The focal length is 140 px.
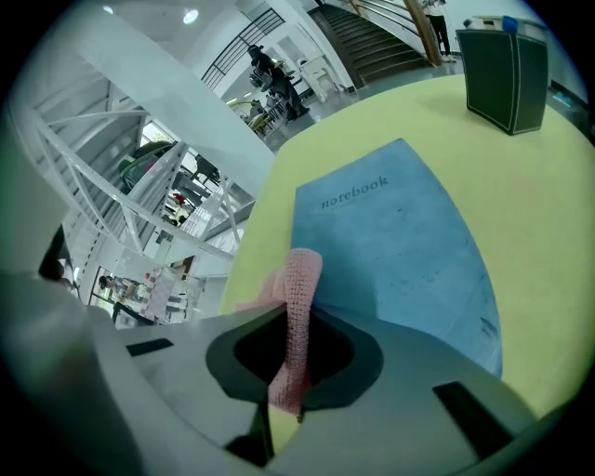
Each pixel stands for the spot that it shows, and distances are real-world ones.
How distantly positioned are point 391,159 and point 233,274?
0.260 metres

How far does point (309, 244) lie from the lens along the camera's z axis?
13.9cm

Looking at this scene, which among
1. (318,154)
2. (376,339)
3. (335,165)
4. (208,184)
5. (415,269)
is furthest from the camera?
(208,184)

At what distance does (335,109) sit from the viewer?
1.456m

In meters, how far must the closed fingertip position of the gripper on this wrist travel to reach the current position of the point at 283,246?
0.076

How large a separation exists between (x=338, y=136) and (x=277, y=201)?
164 mm

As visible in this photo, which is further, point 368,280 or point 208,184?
point 208,184

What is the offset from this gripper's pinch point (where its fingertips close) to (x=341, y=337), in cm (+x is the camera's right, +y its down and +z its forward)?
(2.9, 0.0, -4.5)

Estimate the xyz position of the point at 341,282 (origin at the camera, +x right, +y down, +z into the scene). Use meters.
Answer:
(0.032, 0.037, 0.103)

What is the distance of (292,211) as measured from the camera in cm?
19.5

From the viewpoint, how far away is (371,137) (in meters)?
0.171

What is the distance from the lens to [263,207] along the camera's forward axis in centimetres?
25.5

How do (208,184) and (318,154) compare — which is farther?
(208,184)

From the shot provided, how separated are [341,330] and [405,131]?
0.767ft

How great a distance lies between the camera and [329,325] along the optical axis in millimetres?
71

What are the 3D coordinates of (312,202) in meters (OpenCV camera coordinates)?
(0.016, -0.037, 0.164)

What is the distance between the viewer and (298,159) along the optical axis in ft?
0.874

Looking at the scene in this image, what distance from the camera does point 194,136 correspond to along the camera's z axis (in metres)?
0.552

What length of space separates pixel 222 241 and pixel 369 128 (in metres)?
1.779

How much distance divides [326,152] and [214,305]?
1904 mm

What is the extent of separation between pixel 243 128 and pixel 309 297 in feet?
3.163

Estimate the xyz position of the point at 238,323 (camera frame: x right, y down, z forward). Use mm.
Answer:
(-32, 48, 64)

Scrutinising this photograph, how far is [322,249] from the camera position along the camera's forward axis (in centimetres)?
12.7

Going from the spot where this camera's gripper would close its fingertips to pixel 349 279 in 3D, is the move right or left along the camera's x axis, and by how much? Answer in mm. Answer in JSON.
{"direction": "right", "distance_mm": 45}

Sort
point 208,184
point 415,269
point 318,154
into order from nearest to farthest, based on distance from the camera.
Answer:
1. point 415,269
2. point 318,154
3. point 208,184

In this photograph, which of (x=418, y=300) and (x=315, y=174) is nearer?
(x=418, y=300)

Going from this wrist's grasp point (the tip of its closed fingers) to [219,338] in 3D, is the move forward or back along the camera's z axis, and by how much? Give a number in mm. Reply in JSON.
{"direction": "back", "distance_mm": 56}
